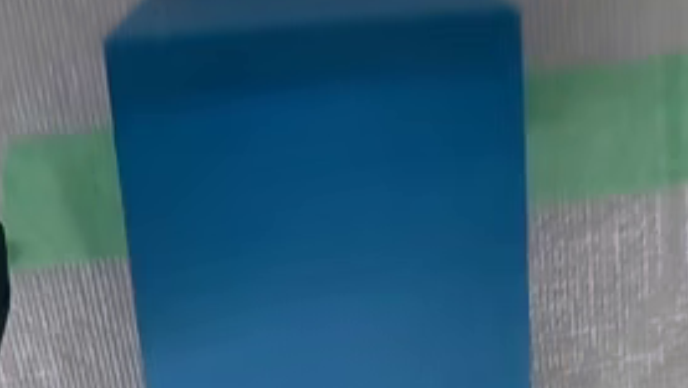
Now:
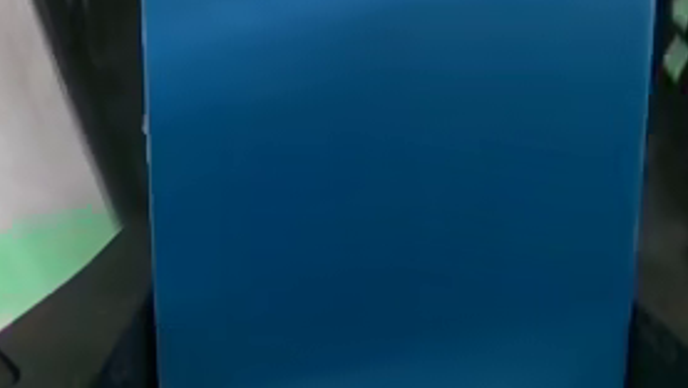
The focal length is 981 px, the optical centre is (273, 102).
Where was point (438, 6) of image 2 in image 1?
moved
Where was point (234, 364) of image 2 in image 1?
moved
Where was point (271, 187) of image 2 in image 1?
moved
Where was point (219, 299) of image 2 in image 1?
moved
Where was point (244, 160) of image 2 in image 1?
moved
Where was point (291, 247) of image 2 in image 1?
moved
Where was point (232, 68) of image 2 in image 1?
moved
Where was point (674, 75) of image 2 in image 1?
out of view
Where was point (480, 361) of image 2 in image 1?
moved
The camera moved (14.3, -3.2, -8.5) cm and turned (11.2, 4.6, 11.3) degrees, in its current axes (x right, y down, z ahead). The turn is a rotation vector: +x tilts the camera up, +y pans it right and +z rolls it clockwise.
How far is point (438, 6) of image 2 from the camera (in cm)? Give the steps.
Match in image 1: it moved, so can't triangulate
Depth ≈ 7.5 cm
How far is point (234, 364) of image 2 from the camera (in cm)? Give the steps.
Match in image 1: it moved, so can't triangulate
Depth ≈ 8.2 cm
